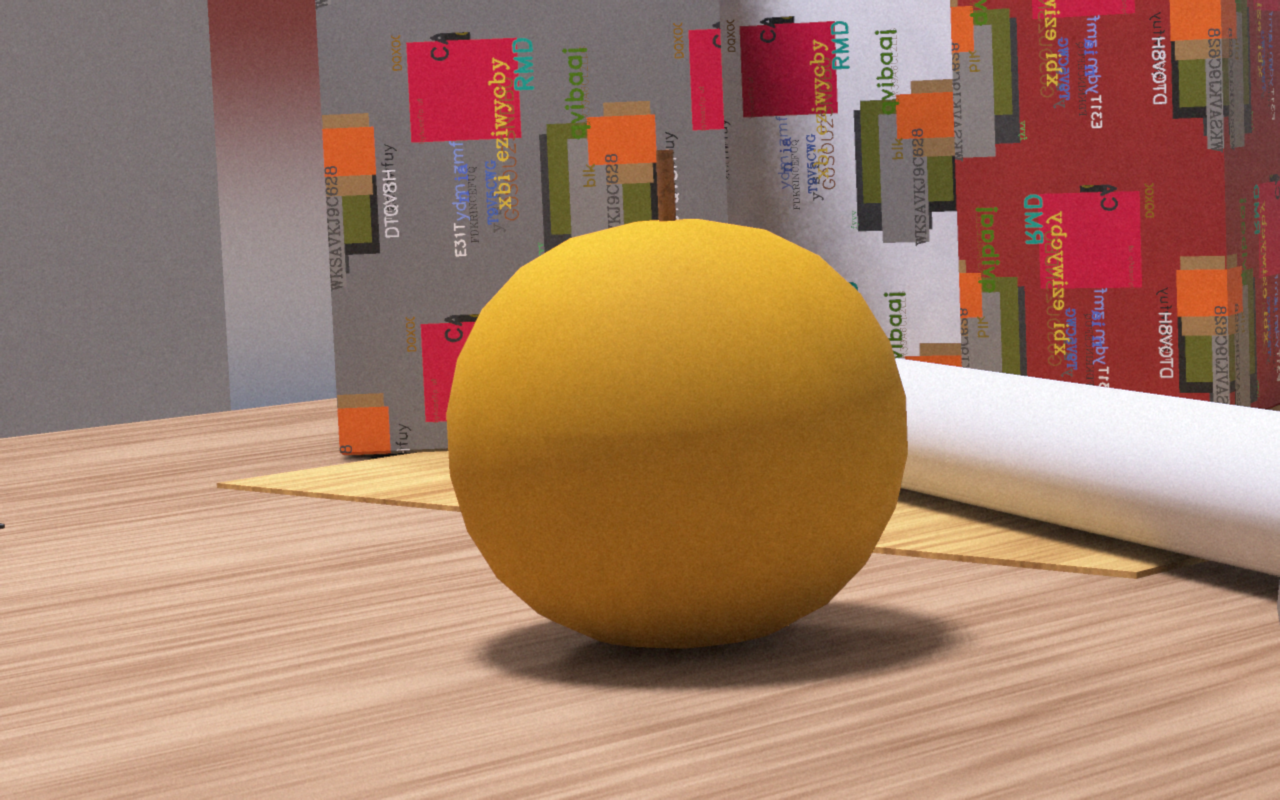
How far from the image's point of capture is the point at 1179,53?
63.4cm

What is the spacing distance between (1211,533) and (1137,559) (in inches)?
1.13

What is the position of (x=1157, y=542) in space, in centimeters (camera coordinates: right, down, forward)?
(8.3, 2.3, 45.3)

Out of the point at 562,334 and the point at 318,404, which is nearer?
the point at 562,334

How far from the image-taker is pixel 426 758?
34.1 centimetres

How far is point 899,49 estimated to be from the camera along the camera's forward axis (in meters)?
0.723

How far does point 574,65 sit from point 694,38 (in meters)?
0.028

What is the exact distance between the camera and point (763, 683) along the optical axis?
1.237 feet

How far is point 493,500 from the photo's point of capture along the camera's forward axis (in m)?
0.387

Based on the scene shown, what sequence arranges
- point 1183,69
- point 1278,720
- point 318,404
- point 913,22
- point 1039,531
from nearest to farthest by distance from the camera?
point 1278,720, point 1039,531, point 1183,69, point 913,22, point 318,404

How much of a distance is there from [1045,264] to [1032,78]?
43 mm

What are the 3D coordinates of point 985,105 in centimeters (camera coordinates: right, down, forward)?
(8.1, -6.9, 65.7)

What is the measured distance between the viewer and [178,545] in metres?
0.530

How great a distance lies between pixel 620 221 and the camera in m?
0.649

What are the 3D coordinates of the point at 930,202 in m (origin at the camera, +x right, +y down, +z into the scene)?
(0.075, -0.051, 0.724)

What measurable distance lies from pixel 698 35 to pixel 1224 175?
0.123 m

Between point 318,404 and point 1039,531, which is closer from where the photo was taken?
point 1039,531

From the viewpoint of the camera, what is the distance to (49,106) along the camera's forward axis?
19.065ft

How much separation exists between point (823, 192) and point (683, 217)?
95mm

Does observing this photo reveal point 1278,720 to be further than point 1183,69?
No

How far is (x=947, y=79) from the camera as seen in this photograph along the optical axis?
2.359 ft

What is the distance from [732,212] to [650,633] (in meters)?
0.367

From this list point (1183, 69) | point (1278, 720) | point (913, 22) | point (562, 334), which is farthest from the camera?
point (913, 22)
